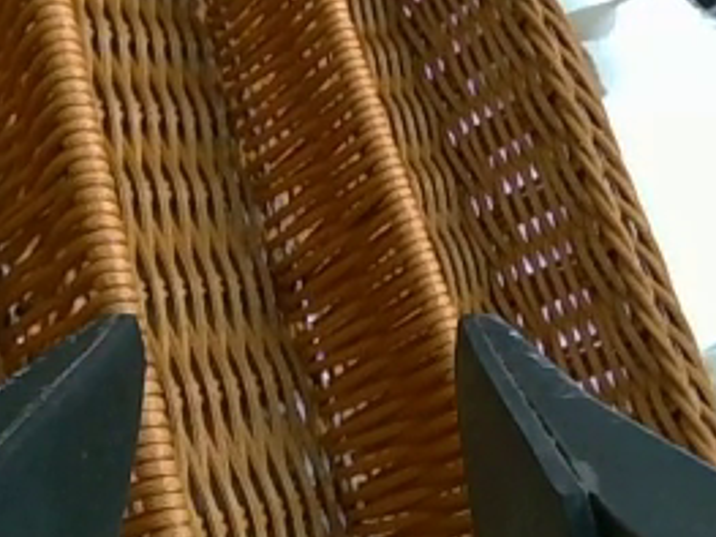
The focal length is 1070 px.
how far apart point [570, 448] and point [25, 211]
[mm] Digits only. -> 150
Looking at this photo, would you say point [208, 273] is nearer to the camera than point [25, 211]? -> No.
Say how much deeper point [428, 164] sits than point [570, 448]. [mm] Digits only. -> 258
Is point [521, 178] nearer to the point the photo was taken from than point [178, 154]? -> No.
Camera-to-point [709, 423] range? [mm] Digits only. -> 311
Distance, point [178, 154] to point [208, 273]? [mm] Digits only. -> 35
